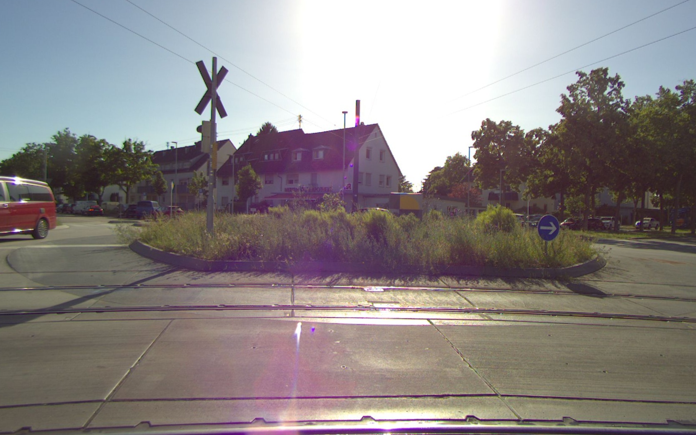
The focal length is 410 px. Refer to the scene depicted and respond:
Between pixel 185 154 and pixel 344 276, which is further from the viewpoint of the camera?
pixel 185 154

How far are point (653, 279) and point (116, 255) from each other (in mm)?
11341

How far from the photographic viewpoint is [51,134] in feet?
241

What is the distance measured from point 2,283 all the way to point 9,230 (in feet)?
26.0

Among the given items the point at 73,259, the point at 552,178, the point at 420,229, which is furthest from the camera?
the point at 552,178

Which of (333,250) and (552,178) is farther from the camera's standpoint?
(552,178)

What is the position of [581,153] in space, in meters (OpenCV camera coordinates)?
(18.73, -4.94, 33.56)

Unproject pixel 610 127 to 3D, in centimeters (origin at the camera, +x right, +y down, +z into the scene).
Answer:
(2107, -692, 3359)

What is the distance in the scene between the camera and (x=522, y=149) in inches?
1683

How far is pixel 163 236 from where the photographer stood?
33.1 feet

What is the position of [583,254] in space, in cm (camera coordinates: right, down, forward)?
(589, 89, 1051)

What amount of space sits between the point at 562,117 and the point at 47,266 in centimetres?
3731

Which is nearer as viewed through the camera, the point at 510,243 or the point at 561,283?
the point at 561,283

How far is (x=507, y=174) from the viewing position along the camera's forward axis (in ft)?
147

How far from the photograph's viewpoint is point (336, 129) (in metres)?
49.6

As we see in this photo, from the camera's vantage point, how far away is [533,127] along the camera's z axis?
3673cm

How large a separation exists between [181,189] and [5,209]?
57672mm

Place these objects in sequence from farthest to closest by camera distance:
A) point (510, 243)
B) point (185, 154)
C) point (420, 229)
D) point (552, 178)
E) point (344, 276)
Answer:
point (185, 154) > point (552, 178) > point (420, 229) > point (510, 243) > point (344, 276)

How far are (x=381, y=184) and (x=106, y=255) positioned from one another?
4036 centimetres

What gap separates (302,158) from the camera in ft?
159

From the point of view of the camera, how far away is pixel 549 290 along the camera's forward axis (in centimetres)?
710

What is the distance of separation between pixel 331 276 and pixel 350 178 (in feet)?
119

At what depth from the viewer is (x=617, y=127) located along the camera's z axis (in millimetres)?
33034
